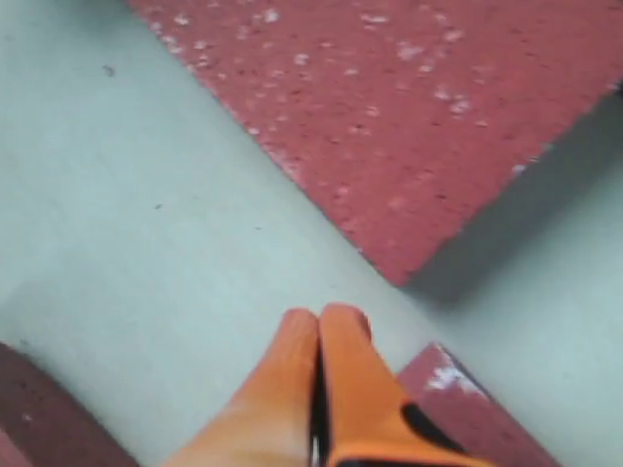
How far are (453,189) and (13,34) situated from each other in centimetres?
19.7

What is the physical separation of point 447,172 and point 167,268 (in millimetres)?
123

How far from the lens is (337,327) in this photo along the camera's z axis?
105 millimetres

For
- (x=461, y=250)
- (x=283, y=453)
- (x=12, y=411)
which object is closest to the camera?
(x=283, y=453)

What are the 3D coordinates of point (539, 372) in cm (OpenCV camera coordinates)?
(9.0, 5.5, 23.4)

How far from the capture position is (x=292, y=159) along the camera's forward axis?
0.193 metres

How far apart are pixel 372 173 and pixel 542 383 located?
11.4cm

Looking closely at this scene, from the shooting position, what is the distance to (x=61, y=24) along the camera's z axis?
0.814 feet

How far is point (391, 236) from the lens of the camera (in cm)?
19.1

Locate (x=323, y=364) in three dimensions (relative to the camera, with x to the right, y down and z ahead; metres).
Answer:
(0.002, 0.021, 0.097)

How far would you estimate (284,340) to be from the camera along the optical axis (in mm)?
100

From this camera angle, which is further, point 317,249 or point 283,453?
point 317,249

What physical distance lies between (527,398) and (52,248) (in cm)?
20.2

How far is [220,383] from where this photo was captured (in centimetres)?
24.4

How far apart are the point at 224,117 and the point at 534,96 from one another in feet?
0.402

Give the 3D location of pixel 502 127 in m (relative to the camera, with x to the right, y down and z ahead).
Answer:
(0.062, -0.035, 0.188)

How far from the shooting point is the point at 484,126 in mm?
188

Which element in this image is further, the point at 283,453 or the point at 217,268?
the point at 217,268

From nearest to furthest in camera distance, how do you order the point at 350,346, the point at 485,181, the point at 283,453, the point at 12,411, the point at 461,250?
the point at 283,453
the point at 350,346
the point at 485,181
the point at 12,411
the point at 461,250

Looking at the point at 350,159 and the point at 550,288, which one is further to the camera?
the point at 550,288

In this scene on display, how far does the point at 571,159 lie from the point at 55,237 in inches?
8.44

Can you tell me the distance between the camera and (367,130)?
19.1 cm

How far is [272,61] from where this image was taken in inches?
7.62
